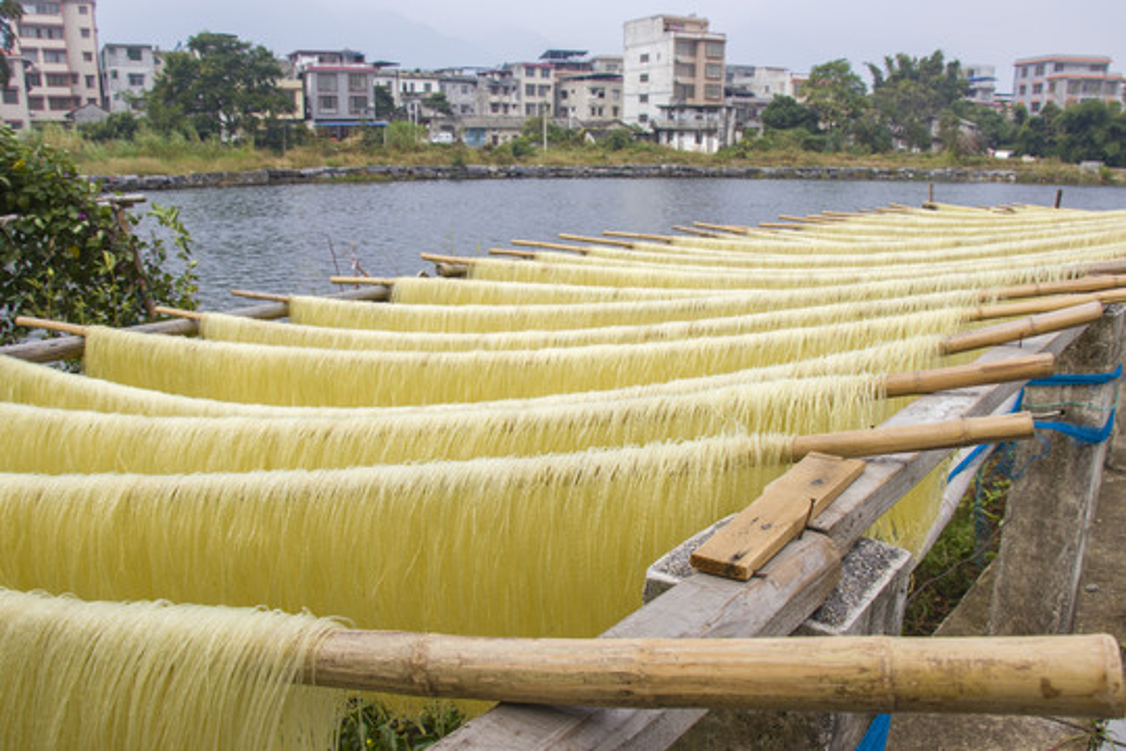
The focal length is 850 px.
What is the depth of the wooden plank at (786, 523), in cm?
163.1
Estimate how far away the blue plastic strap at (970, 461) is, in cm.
374.9
